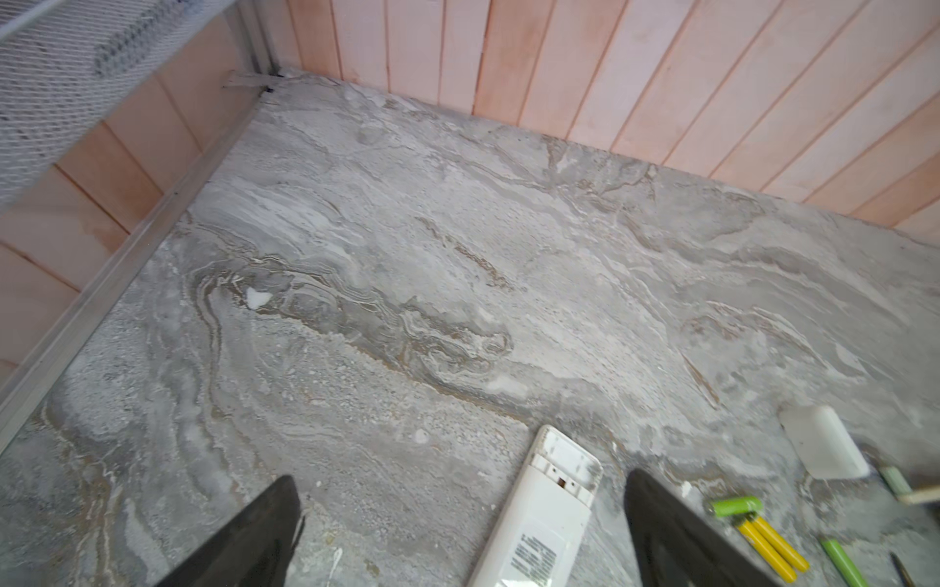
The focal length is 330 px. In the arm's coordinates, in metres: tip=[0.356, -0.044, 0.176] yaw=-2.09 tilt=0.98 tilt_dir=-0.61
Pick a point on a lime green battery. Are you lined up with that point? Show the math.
Lime green battery: at (736, 506)
Going straight down, the gripper lands at: (426, 496)
Error right in the image ≈ 0.240 m
Error up in the image ≈ -0.009 m
Image right, in the arm's axes = (cos(yaw), sin(yaw)) = (cos(-2.09), sin(-2.09)) = (-0.496, -0.868)
Image up, in the arm's axes = (-sin(yaw), cos(yaw)) = (0.868, -0.496)
Move = error right × image right + error up × image up = 0.240 × (-0.496, -0.868) + (-0.009) × (0.868, -0.496) = (-0.127, -0.204) m
New position = tip + move = (0.356, -0.044) + (-0.127, -0.204) = (0.229, -0.248) m
Length of the move = √((-0.127)² + (-0.204)²) = 0.240 m
Lined up (within 0.02 m)? 0.240 ≥ 0.02, so no
